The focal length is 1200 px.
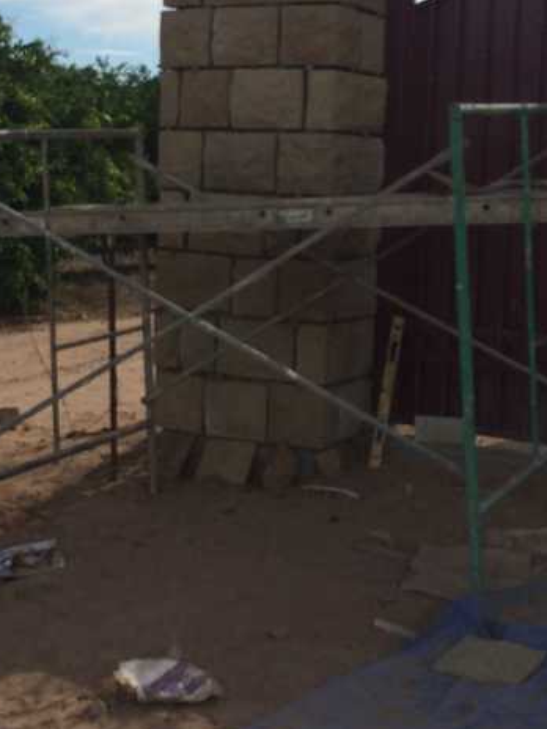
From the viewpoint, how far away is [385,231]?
696 cm

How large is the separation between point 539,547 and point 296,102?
251 cm

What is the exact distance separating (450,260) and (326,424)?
120 cm

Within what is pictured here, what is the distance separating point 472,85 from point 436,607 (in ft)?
9.83

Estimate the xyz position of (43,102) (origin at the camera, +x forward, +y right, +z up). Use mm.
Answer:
(14934, -2933, 3328)

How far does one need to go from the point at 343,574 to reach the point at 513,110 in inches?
85.8

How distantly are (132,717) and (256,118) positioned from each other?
3283 millimetres

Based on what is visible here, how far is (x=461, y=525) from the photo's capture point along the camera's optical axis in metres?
6.10

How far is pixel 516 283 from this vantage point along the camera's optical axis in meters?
6.67

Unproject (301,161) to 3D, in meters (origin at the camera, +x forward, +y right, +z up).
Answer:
(6.24, 0.15, 1.07)

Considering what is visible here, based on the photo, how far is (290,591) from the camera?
17.5 feet

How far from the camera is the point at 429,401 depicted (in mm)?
7056

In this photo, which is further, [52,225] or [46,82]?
[46,82]

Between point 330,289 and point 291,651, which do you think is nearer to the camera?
point 291,651

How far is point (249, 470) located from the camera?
22.0 feet

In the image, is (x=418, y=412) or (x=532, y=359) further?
(x=418, y=412)

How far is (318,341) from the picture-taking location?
21.2 feet

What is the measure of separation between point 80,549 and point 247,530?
823 millimetres

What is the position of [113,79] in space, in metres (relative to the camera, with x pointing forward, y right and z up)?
(20.30, -2.76, 4.93)

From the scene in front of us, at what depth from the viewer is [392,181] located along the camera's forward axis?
6.96m

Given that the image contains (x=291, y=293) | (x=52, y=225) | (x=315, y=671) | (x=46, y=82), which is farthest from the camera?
(x=46, y=82)

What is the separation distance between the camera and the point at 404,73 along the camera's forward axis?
6720 mm

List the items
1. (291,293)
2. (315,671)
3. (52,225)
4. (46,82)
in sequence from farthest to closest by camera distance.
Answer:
(46,82)
(291,293)
(52,225)
(315,671)
